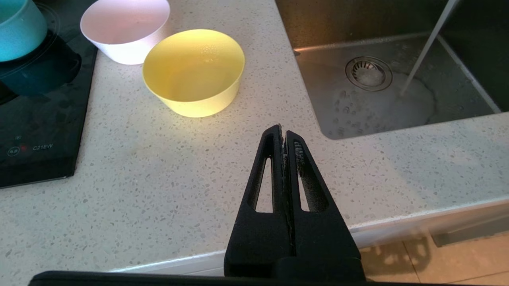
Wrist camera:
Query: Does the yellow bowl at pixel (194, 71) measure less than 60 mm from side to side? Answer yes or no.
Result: No.
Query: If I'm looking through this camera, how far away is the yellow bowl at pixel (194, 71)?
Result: About 351 mm.
